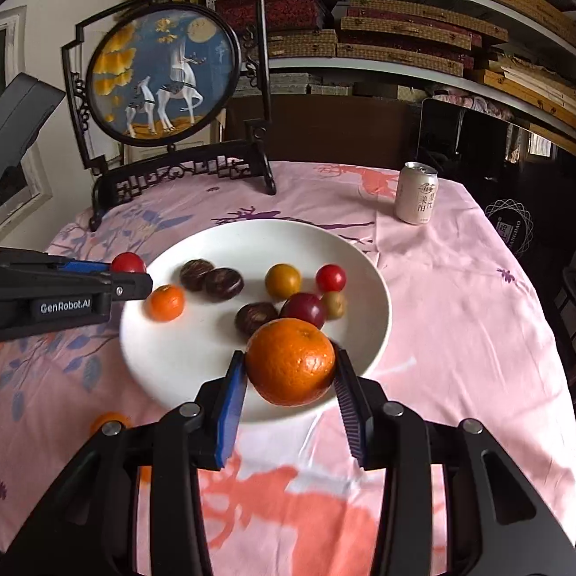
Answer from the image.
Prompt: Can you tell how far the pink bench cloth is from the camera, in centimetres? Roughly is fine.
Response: 14

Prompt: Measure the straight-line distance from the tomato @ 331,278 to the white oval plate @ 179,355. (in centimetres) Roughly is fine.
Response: 16

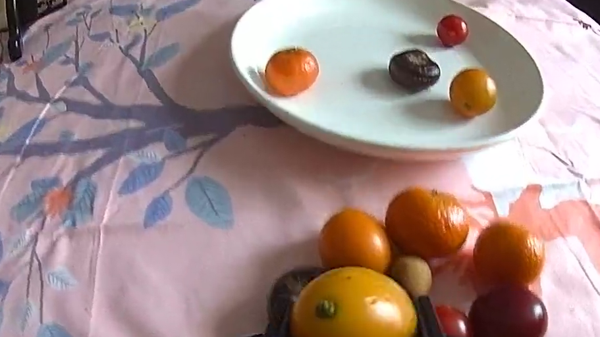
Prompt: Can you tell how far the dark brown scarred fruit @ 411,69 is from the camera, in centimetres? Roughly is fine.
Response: 30

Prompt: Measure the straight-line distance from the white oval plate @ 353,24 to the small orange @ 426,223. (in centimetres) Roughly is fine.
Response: 25

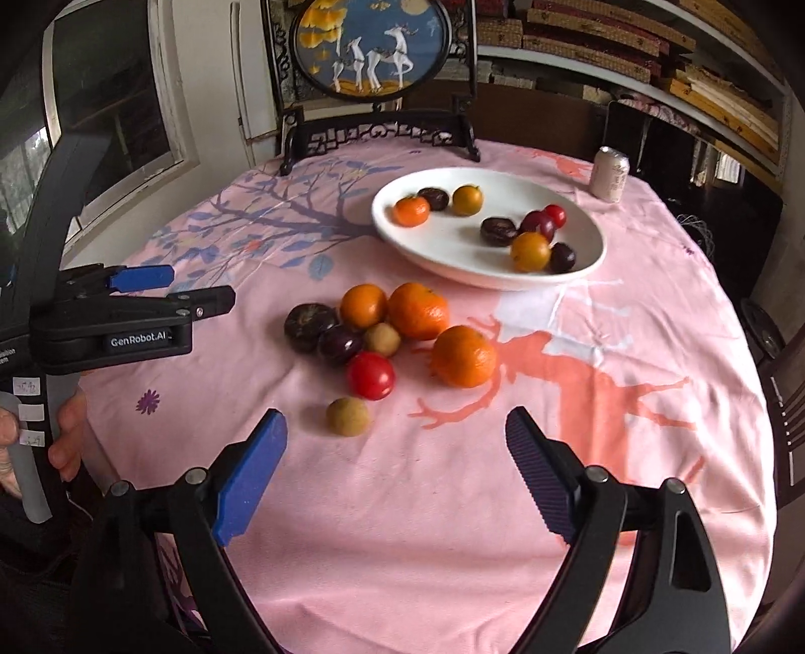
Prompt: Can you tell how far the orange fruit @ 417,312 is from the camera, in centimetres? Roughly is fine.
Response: 21

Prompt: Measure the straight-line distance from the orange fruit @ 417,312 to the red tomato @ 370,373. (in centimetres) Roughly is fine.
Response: 5

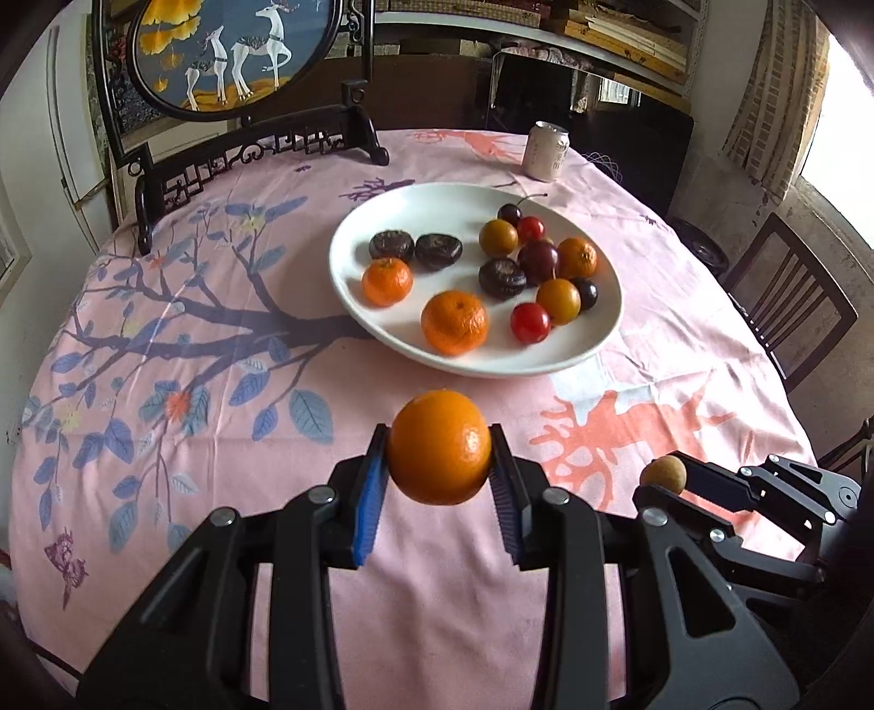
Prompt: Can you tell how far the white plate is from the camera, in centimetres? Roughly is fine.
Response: 35

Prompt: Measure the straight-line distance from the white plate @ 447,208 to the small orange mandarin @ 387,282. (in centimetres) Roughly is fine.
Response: 16

